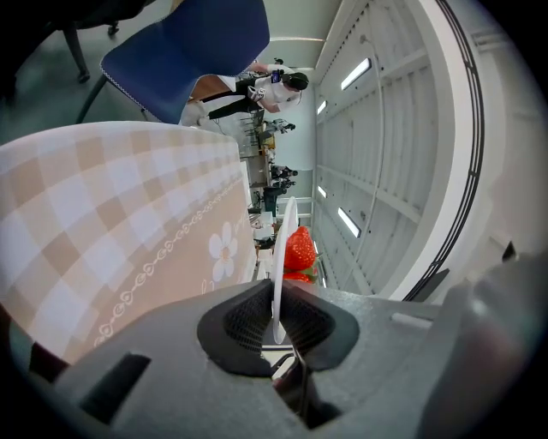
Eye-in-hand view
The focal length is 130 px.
the spot at pixel (229, 157) camera range ... 0.40 metres
the spot at pixel (304, 105) range from camera ... 4.04 metres
range offset the spot at pixel (317, 242) behind the spot at pixel (195, 251) ... 5.07 metres
more distant of the spot at pixel (368, 259) / the spot at pixel (384, 194) ... the spot at pixel (368, 259)
the spot at pixel (229, 157) distance from the spot at pixel (384, 194) ... 2.45 metres
distance from camera to the spot at pixel (305, 111) ... 4.14 metres
